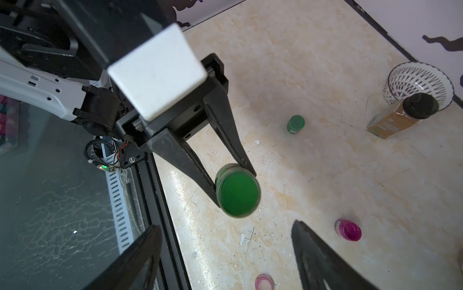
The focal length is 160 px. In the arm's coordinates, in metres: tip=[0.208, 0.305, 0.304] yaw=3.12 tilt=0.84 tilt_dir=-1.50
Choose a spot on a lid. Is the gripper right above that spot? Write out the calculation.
Lid: pixel (237, 194)
Where the gripper would land: (240, 213)
Error right in the picture ≈ 0.006 m
Error up in the picture ≈ 0.021 m
Picture right, in the arm's axes = (cos(yaw), sin(yaw)) = (cos(3.12), sin(3.12)) = (-1.000, 0.022)
Picture up, in the arm's axes = (-sin(yaw), cos(yaw)) = (-0.022, -1.000)
Move = error right · picture right + error up · picture up = 0.006 · (-1.000, 0.022) + 0.021 · (-0.022, -1.000) = (-0.006, -0.021) m
Goal = tip + move = (0.208, 0.305) + (-0.006, -0.021) = (0.202, 0.284) m
Distance to move = √((-0.006)² + (-0.021)²) = 0.022 m
Lined up (within 0.02 m)? 0.022 ≥ 0.02, so no
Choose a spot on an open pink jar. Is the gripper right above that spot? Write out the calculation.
Open pink jar: pixel (348, 230)
Where the gripper would land: (240, 213)
Error right in the picture ≈ 0.208 m
Error up in the picture ≈ -0.024 m
Picture right, in the arm's axes = (cos(yaw), sin(yaw)) = (cos(3.12), sin(3.12)) = (-1.000, 0.022)
Picture up, in the arm's axes = (-sin(yaw), cos(yaw)) = (-0.022, -1.000)
Move = error right · picture right + error up · picture up = 0.208 · (-1.000, 0.022) + (-0.024) · (-0.022, -1.000) = (-0.207, 0.029) m
Goal = tip + move = (0.208, 0.305) + (-0.207, 0.029) = (0.001, 0.334) m
Distance to move = √((-0.207)² + 0.029²) = 0.209 m
Lined up (within 0.02 m)? 0.209 ≥ 0.02, so no
